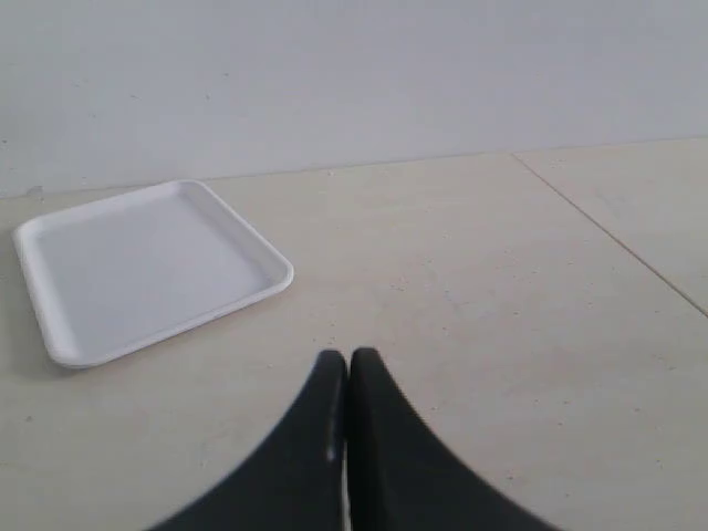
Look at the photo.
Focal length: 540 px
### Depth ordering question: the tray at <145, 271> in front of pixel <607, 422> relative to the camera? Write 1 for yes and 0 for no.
0

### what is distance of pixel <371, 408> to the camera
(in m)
0.090 metres

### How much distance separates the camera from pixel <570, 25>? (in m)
0.659 metres

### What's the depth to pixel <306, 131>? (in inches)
26.3 inches

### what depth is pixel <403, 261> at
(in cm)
51.1 centimetres

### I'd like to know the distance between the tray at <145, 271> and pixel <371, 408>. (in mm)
452 millimetres

